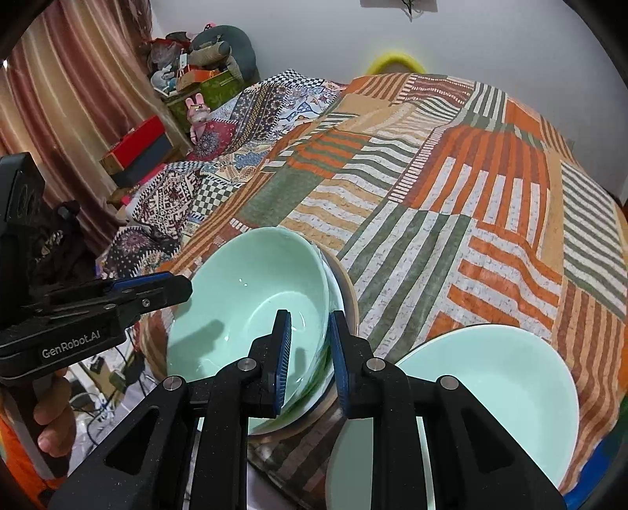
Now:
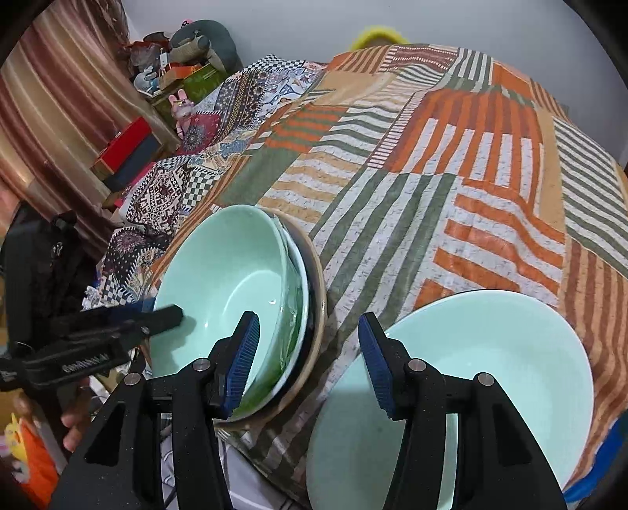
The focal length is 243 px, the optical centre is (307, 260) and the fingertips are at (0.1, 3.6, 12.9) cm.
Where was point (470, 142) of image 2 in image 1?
[484, 185]
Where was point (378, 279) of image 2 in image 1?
[396, 309]
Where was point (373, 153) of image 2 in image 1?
[394, 187]
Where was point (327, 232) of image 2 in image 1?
[350, 260]
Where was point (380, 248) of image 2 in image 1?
[399, 281]
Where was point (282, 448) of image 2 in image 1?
[298, 460]
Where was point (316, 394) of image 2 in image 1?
[334, 412]
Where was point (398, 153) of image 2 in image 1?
[418, 190]
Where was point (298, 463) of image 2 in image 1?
[314, 475]
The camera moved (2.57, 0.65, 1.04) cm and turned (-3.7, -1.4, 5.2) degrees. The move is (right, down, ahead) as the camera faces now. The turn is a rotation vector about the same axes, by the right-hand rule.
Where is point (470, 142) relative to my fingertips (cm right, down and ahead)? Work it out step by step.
Same point in image 1: (484, 185)
Lens distortion: too large to triangulate
Depth ≈ 18.7 cm
Right of the camera ≈ 16.9 cm
Down from the camera ≈ -12.1 cm
Offset = (right, down, depth) − fingertips = (16.9, -12.1, 18.7) − (0.1, 3.6, 12.9) = (16.8, -15.7, 5.8) cm
Between the fingers? no
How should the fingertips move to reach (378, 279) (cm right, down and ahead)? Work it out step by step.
Same point in image 1: (396, 309)
Lens distortion: too large to triangulate
Depth ≈ 16.6 cm
Right of the camera ≈ 5.0 cm
Down from the camera ≈ 1.4 cm
Offset = (right, down, depth) − fingertips = (5.0, 1.4, 16.6) − (0.1, 3.6, 12.9) = (4.9, -2.2, 3.7) cm
Between the fingers? no
